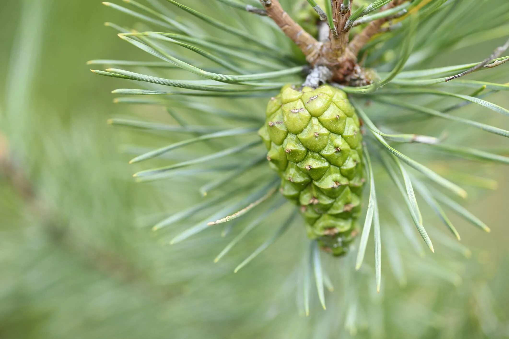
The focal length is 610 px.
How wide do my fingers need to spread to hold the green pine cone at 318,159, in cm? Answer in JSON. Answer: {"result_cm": 2.1}
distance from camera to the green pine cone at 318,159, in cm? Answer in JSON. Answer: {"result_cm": 14.1}
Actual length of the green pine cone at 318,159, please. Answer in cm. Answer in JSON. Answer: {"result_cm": 4.0}
